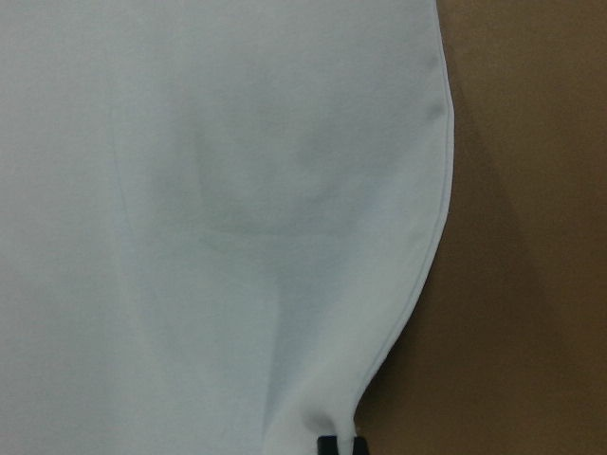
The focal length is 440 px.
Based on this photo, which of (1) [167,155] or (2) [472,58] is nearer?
(2) [472,58]

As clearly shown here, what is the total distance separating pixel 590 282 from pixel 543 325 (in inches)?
1.17

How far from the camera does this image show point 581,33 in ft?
0.722

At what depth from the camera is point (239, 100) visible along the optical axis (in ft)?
0.818

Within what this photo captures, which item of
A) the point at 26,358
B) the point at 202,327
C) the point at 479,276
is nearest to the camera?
the point at 479,276

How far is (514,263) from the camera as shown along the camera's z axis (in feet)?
0.705

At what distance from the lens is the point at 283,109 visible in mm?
244

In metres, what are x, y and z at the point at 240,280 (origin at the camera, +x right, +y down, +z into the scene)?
(-0.035, 0.029, 0.238)

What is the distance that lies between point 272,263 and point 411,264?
0.073m

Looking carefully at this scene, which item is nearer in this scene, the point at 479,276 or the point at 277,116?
the point at 479,276

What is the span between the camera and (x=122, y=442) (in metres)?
0.242

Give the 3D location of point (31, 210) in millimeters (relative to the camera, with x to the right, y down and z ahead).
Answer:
(-168, -9, 269)

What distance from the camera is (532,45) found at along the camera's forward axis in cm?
22.4

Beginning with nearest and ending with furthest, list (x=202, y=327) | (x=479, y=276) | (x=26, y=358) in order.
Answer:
(x=479, y=276), (x=202, y=327), (x=26, y=358)

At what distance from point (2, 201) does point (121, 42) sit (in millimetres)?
125

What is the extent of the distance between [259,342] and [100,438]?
0.108 meters

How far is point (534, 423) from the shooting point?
0.206 metres

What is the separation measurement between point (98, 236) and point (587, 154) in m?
0.266

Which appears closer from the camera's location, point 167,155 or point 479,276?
point 479,276

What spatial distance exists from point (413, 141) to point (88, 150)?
19.1 centimetres

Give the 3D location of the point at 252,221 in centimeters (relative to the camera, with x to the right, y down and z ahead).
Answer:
(-2.9, -0.3, 24.1)

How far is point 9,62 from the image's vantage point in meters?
0.283

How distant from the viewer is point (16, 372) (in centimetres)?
25.9
